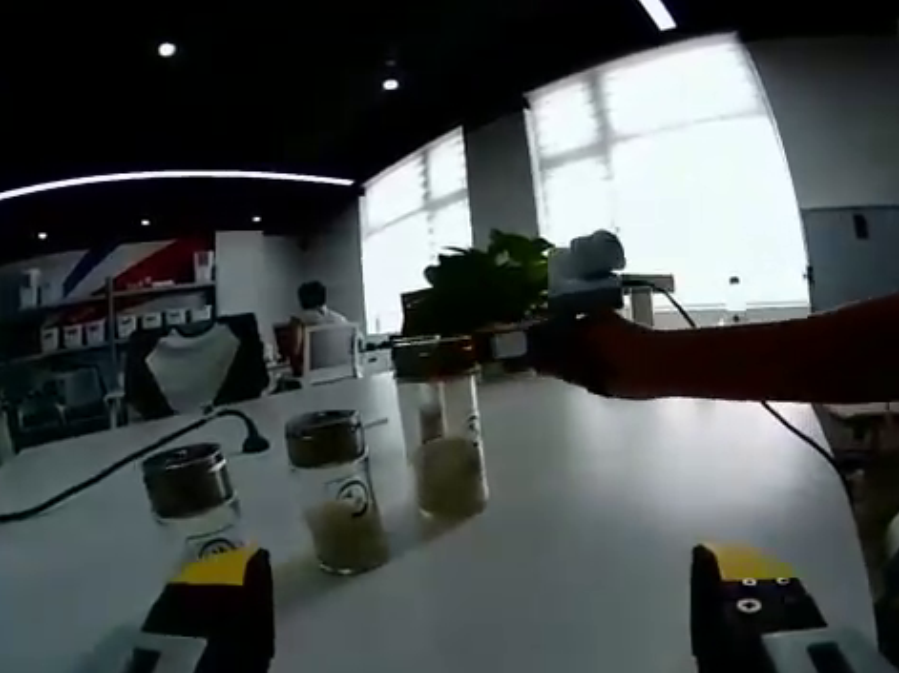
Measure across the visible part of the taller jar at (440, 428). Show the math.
Real span ~ 5.2 cm
Edge pixels: (403, 431), (479, 425)
Span in pixels = sqrt((479 - 403)**2 + (431 - 425)**2) = 76 px
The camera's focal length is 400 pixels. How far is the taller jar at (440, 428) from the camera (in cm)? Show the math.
Depth = focal length * real span / span in pixels = 400 * 5.2 / 76 = 27.4 cm
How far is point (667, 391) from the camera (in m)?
0.31
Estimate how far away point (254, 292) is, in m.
4.38
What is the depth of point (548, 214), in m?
2.63
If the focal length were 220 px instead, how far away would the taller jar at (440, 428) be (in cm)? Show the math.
Depth = focal length * real span / span in pixels = 220 * 5.2 / 76 = 15.1 cm
